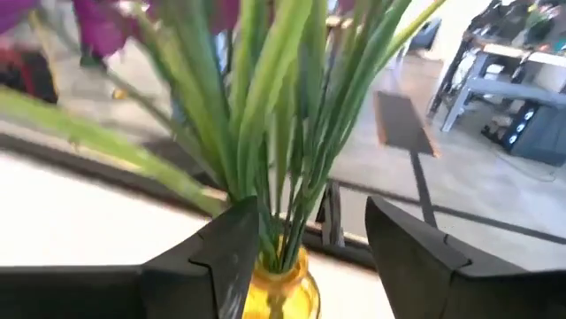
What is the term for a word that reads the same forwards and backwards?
A palindrome.
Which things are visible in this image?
The image shows green stems and leaves, purple petals, a small vase, dark gripper fingers, a pale surface, and some furniture in the background.
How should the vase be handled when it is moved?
It should be gripped gently and kept upright, so that it neither cracks nor tips over with its tall contents.
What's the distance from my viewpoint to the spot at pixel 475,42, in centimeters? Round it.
About 267cm.
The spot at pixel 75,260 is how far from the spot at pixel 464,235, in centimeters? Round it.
About 193cm.
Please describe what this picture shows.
Two dark gripper fingers are positioned around a yellow vase of tall green stems on a pale surface, with a blurred room behind it.
